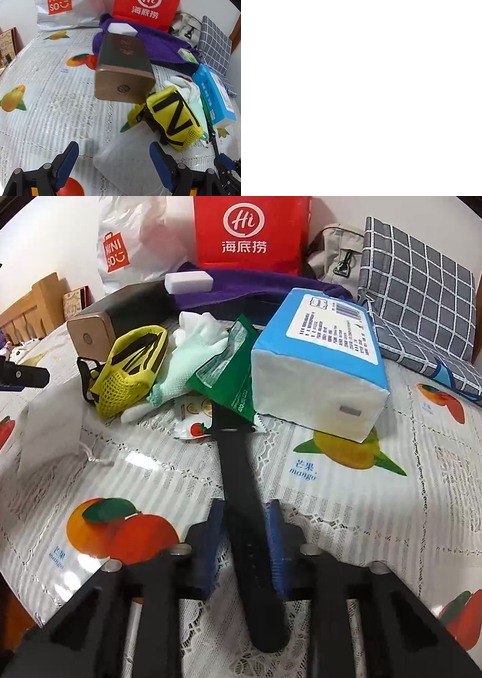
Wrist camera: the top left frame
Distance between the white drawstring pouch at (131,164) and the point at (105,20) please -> Best guess: 40.9 cm.
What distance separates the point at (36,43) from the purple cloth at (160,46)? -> ~39.9 cm
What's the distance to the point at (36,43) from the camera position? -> The point at (36,43) sits about 24.9 cm away.
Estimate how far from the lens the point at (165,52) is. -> I'd say 32.1 cm.
